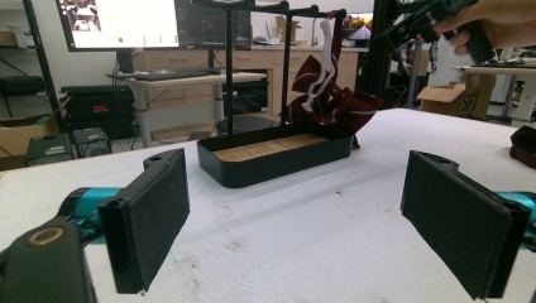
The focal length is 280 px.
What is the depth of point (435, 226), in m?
0.081
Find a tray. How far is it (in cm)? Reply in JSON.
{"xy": [264, 159], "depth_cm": 29.6}
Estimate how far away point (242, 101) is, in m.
2.838
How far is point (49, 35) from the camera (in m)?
2.344
